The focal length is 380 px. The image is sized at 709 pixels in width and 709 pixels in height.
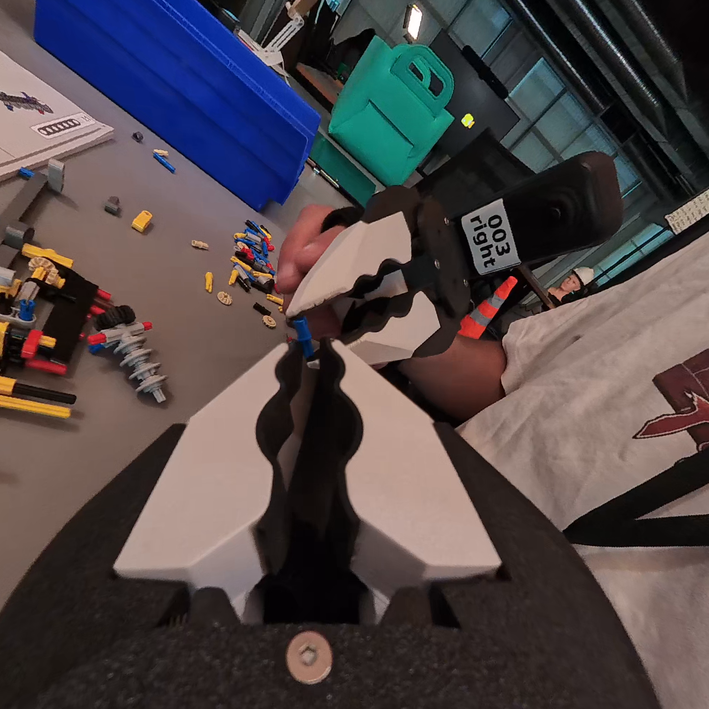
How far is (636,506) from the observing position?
240 mm

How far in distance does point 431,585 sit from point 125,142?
1.522 ft

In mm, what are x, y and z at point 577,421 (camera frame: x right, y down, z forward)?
(167, 55, 310)

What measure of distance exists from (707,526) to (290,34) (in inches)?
67.59

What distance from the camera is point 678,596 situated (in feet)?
0.711

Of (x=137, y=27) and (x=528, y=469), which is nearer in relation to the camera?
(x=528, y=469)

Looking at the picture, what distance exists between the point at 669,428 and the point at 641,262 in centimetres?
50.7

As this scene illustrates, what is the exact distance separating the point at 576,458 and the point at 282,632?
30.0cm

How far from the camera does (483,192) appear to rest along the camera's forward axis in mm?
1325

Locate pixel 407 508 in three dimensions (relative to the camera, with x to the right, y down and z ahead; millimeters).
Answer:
(10, 31, 73)

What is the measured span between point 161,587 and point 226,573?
10 mm

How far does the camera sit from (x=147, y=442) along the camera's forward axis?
0.187m

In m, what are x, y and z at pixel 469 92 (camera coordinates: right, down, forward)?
(1.378, -3.202, 5.358)

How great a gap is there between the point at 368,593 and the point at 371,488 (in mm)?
152

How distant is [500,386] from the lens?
17.00 inches

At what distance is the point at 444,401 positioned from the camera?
442mm

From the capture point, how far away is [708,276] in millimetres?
327

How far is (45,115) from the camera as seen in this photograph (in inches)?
12.13

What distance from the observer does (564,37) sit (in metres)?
5.374
